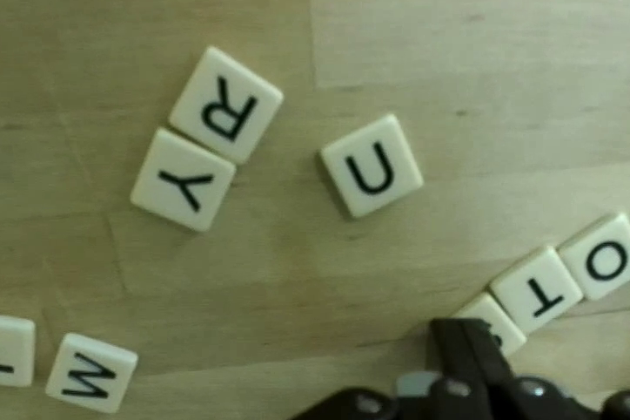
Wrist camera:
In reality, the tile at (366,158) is 2 cm wide.
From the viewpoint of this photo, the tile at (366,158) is 15 cm away.
